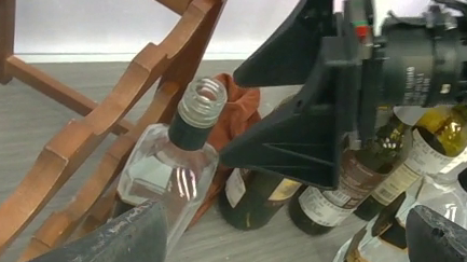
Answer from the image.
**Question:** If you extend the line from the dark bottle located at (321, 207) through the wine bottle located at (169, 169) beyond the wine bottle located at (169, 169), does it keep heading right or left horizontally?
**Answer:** left

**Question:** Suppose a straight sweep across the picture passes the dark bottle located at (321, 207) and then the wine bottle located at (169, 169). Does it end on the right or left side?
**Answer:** left

